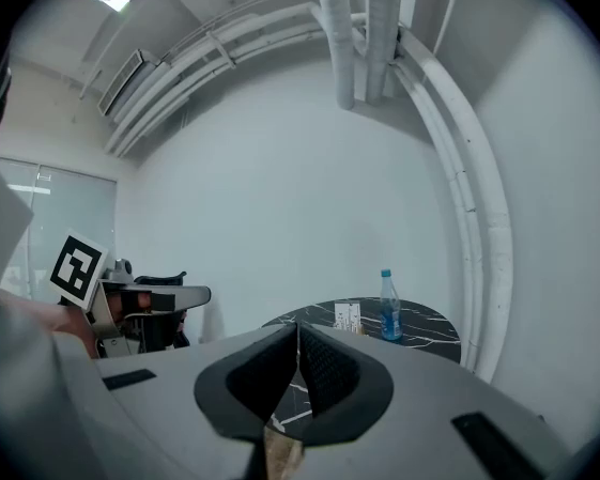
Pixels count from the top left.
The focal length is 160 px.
How far is pixel (224,156) from where the picture was taken in inches? Leave out the unit.
47.0

distance camera pixel (252,242)
Use inches. Leave out the unit.
42.8

Tell me the distance from the camera to pixel (217,141). Use inches. Leave out the unit.
48.3

Measure how far pixel (385,200) and pixel (252,242) are from each other. Use inches. Leave out the unit.
34.8

